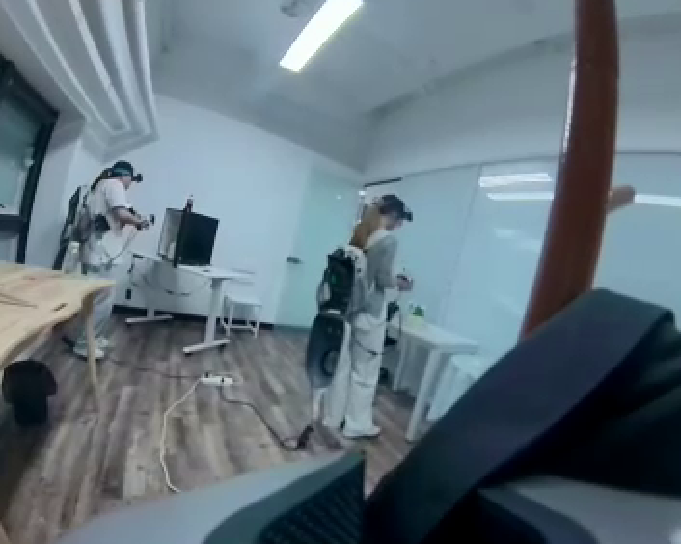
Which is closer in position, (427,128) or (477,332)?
(477,332)

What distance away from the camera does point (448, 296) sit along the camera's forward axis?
8.838 feet

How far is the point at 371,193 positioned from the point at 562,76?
2.93m

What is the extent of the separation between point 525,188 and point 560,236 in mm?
2686

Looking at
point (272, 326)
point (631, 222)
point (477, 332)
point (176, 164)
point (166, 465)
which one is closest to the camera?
point (166, 465)

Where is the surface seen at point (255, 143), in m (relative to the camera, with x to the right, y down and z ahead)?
(-1.153, -1.712, 3.831)

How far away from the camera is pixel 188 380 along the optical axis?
2166mm

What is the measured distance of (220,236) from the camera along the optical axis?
3.75 metres

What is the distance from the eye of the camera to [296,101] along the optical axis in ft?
13.09

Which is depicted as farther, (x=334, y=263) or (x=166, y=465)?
(x=334, y=263)

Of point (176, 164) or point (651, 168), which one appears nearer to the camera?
point (651, 168)

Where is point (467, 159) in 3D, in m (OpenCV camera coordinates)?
(1.323, -1.258, 2.890)

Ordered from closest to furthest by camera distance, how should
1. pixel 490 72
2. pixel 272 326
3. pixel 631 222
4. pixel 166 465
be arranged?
1. pixel 166 465
2. pixel 631 222
3. pixel 490 72
4. pixel 272 326

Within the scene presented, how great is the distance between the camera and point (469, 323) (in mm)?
2399

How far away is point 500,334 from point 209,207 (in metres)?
3.60

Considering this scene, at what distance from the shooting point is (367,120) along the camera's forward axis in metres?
4.54

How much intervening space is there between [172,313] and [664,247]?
4808 millimetres

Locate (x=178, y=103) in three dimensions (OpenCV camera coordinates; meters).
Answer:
(-2.058, -2.121, 3.333)

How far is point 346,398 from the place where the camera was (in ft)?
6.20

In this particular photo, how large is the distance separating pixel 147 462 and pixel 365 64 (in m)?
4.22

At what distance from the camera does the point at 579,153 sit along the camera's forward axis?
0.12 m

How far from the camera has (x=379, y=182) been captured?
4.27 m

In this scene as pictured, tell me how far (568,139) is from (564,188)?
1.29 inches
